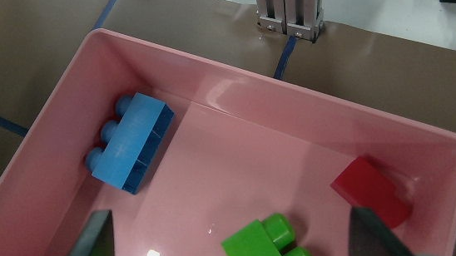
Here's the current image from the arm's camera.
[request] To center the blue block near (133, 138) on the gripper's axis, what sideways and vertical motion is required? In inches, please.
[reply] It's 3.1 in left and 1.1 in down.
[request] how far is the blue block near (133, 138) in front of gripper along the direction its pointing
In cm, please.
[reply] 22.2 cm forward.
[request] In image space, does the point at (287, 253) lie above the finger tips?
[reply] No.
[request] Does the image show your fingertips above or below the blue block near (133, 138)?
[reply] The fingertips appear below the blue block near (133, 138) in the image.
